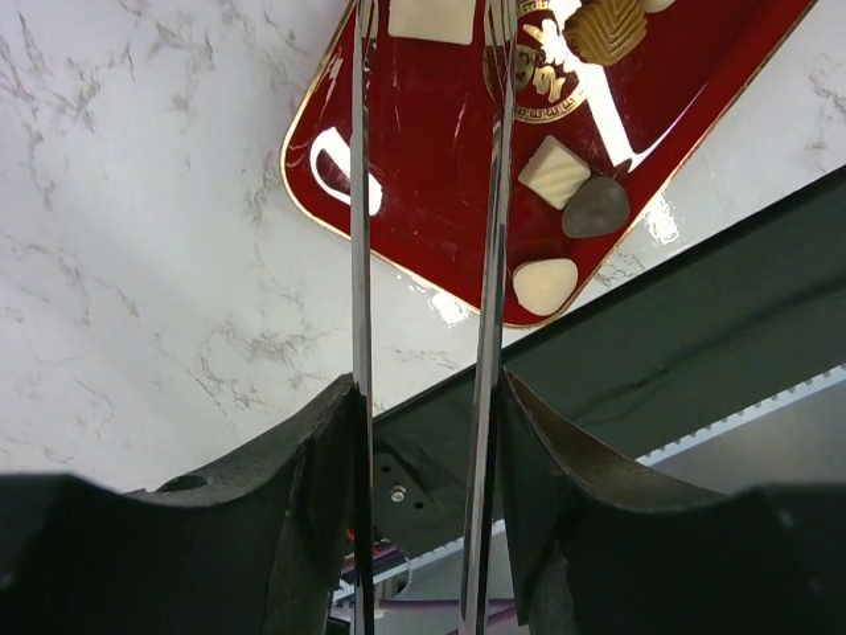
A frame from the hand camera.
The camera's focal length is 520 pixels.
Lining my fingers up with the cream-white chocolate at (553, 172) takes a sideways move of 2.4 in to the right.
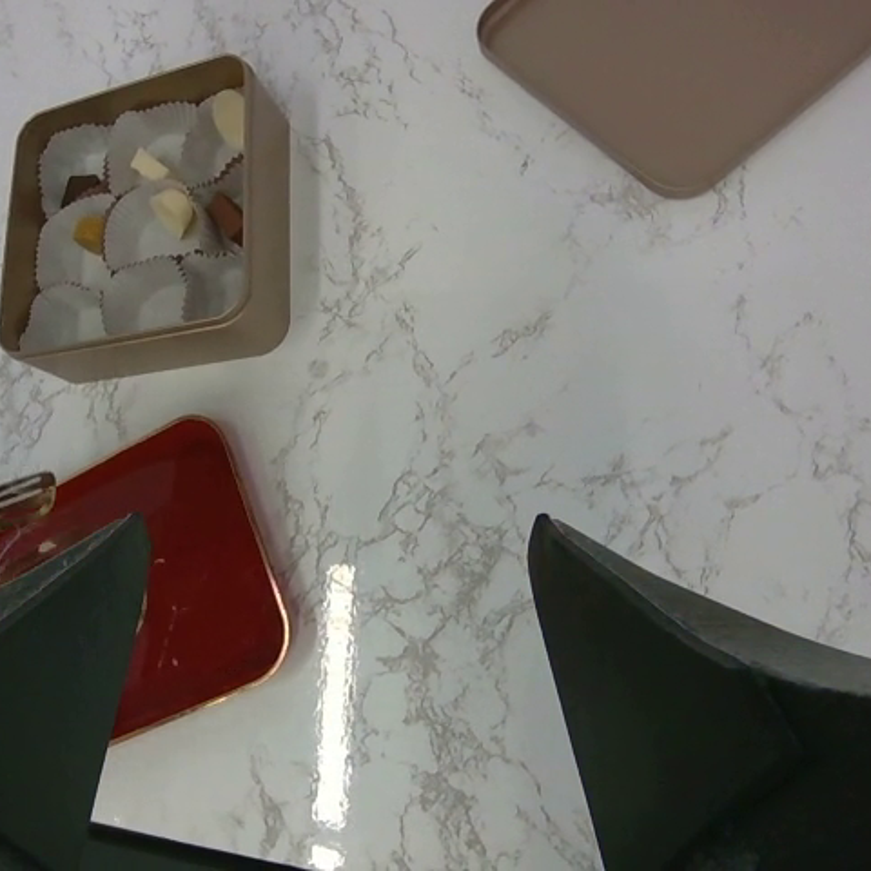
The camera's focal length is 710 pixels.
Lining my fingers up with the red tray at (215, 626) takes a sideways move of 2.9 in to the left.
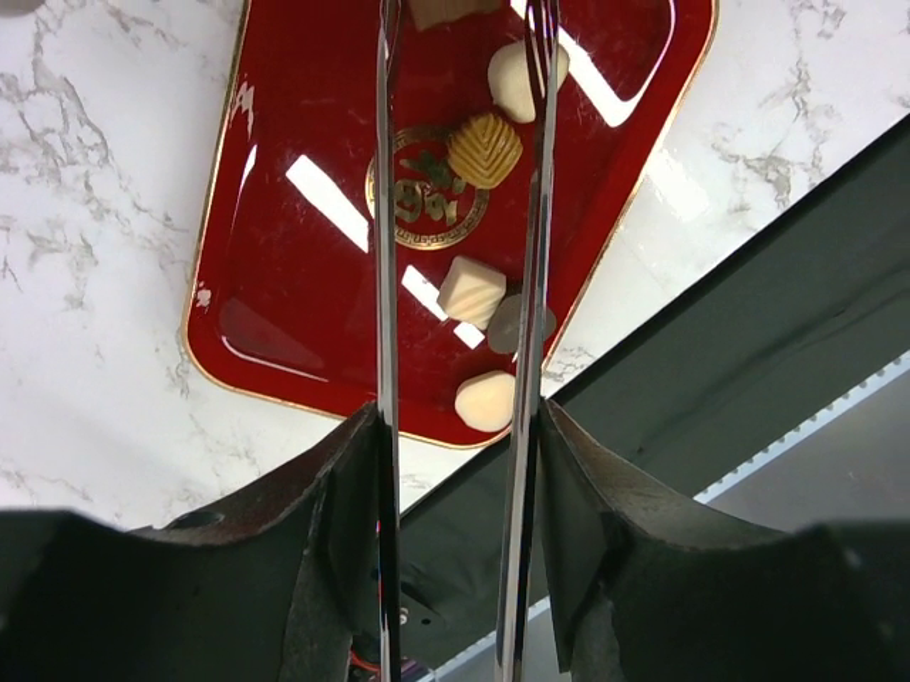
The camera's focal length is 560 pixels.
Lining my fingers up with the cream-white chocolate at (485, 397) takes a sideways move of 0.5 in to the right.
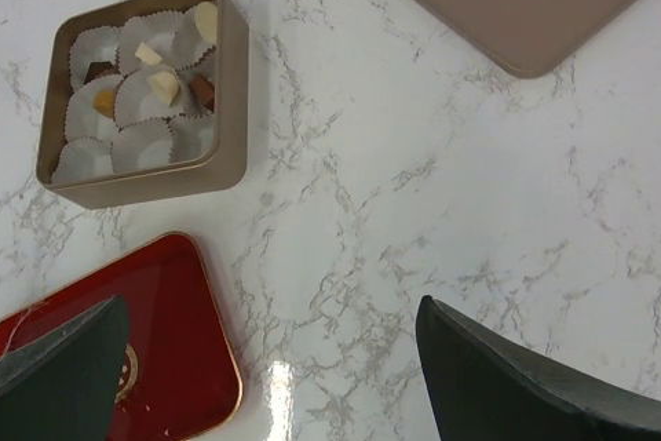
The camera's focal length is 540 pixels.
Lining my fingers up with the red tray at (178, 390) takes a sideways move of 3.0 in to the left.
